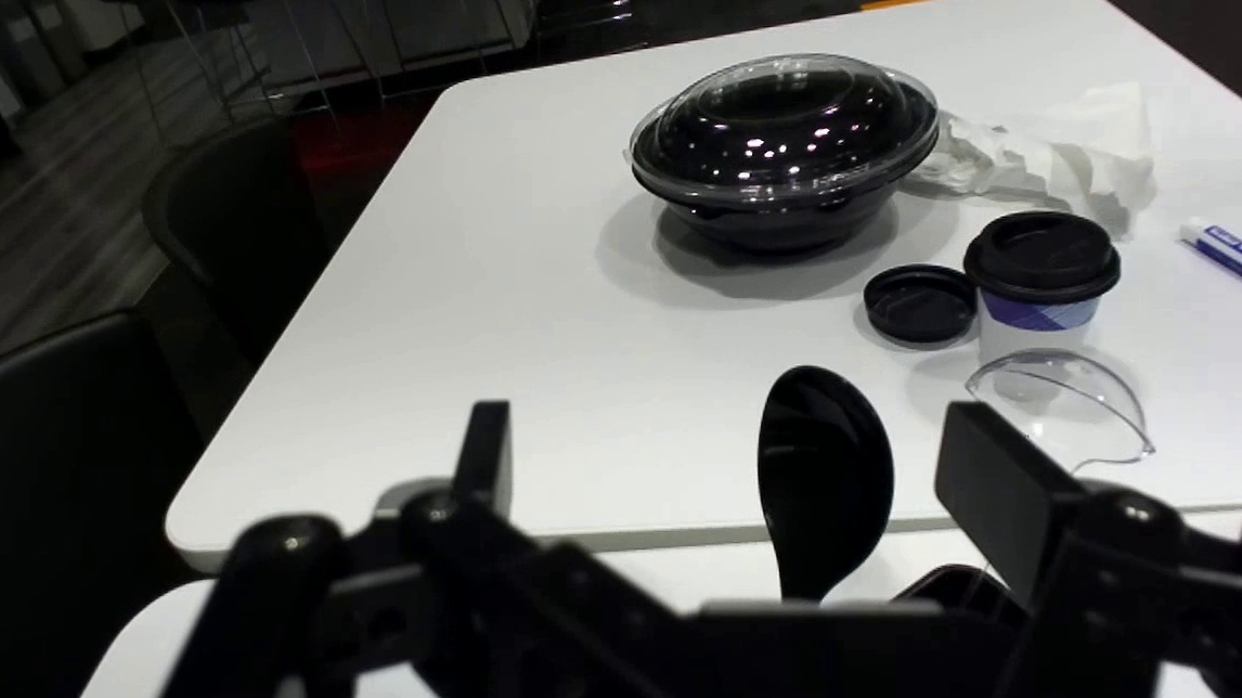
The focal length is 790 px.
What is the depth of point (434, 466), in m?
0.587
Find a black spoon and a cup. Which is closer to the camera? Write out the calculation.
Black spoon: pixel (824, 443), depth ~ 26.7 cm
Cup: pixel (1040, 262), depth ~ 45.3 cm
Comparison: 26.7 < 45.3
Closer to the camera: black spoon
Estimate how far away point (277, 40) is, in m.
3.177
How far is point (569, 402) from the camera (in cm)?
60.7
